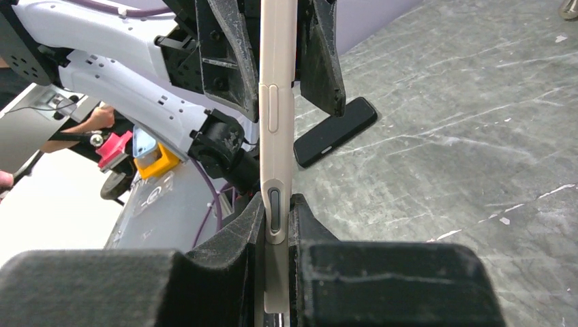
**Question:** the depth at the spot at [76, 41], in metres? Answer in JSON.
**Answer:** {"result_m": 0.343}

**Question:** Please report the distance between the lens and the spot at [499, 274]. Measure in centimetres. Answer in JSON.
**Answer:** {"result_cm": 24.8}

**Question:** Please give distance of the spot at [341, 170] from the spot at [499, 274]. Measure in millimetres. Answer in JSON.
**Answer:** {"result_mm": 236}

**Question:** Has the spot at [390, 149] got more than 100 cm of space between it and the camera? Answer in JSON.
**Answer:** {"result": false}

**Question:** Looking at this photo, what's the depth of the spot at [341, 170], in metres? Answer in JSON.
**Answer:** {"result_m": 0.443}

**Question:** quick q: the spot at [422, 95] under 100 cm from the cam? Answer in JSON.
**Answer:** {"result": true}

